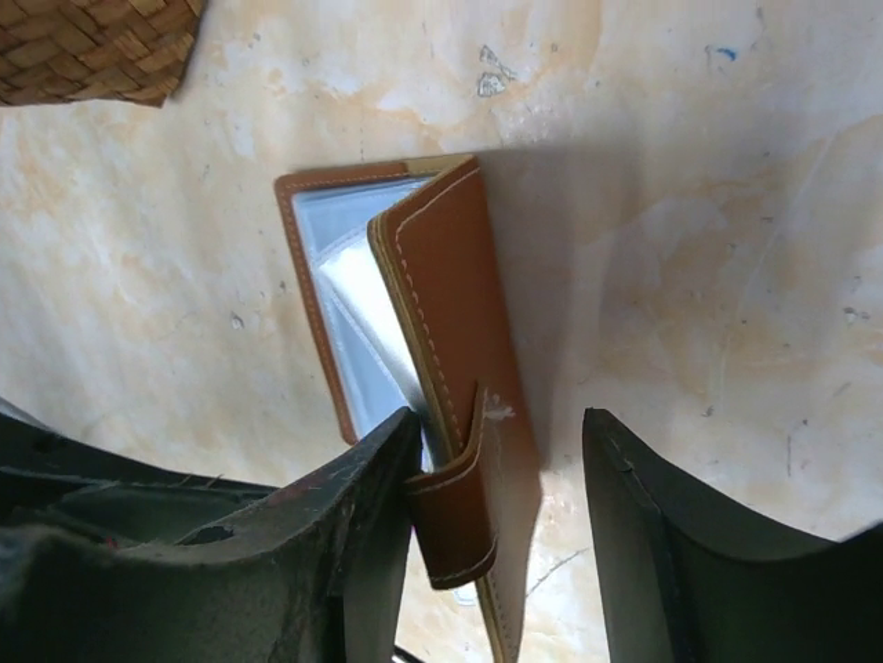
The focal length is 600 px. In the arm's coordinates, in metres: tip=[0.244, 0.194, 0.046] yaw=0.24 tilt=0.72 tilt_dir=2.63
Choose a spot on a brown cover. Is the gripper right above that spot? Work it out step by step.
Brown cover: pixel (473, 500)
Spot straight below the gripper: (504, 417)
Gap right in the picture ≈ 0.011 m, ignoring height (the point only appears left of the landing spot because of the viewpoint)
Gap up in the picture ≈ -0.002 m
Picture right, in the arm's axes = (cos(yaw), sin(yaw)) = (cos(0.24), sin(0.24)) = (0.971, 0.238)
Picture up, in the arm's axes = (-sin(yaw), cos(yaw)) = (-0.238, 0.971)
Move = gap right * picture right + gap up * picture up = 0.011 * (0.971, 0.238) + (-0.002) * (-0.238, 0.971) = (0.011, 0.001) m
New position = tip + move = (0.244, 0.194) + (0.011, 0.001) = (0.255, 0.195) m
Distance to move = sqrt(0.011^2 + 0.001^2) = 0.011 m
Lined up (within 0.02 m)? 0.011 < 0.02, so yes
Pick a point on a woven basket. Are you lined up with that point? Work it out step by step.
Woven basket: pixel (26, 51)
Spot straight below the gripper: (504, 417)
Gap right in the picture ≈ -0.143 m
Gap up in the picture ≈ 0.084 m
Picture right, in the arm's axes = (cos(yaw), sin(yaw)) = (cos(0.24), sin(0.24)) = (0.971, 0.238)
Picture up, in the arm's axes = (-sin(yaw), cos(yaw)) = (-0.238, 0.971)
Move = gap right * picture right + gap up * picture up = -0.143 * (0.971, 0.238) + 0.084 * (-0.238, 0.971) = (-0.159, 0.048) m
New position = tip + move = (0.244, 0.194) + (-0.159, 0.048) = (0.085, 0.242) m
Distance to move = sqrt((-0.159)^2 + 0.048^2) = 0.166 m
Lined up (within 0.02 m)? 0.166 >= 0.02, so no
